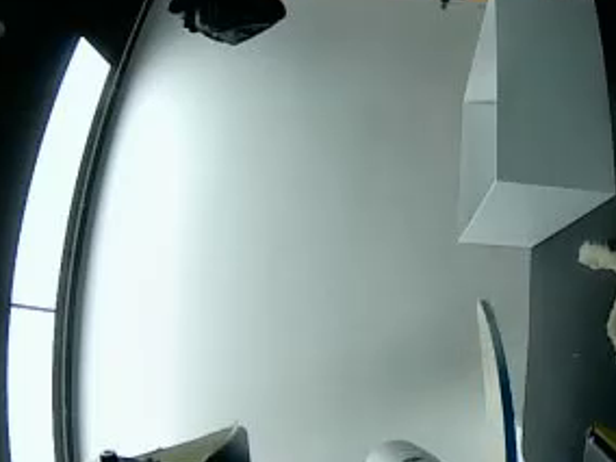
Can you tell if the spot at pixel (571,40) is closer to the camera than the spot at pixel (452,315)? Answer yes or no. Yes.
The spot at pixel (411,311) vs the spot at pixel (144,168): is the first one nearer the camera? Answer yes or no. Yes.
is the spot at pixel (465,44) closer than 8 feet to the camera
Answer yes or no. Yes.
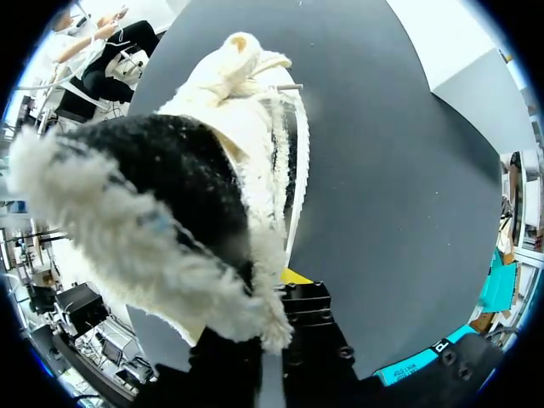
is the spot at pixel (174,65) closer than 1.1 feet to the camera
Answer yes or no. Yes.
